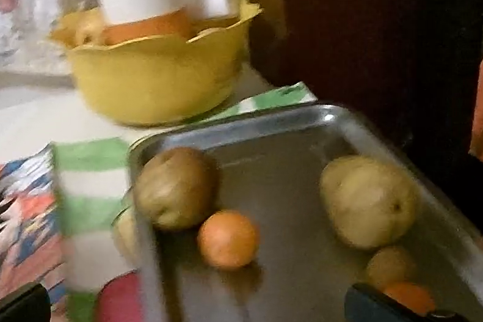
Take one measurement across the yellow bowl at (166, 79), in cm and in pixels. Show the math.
True span ≈ 16.7 cm
Edge pixels: (72, 72), (247, 56)
Apparent span = sqrt((247 - 72)^2 + (72 - 56)^2) = 176 px
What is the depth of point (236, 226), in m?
0.258
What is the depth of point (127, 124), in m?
0.454
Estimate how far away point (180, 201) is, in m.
0.281
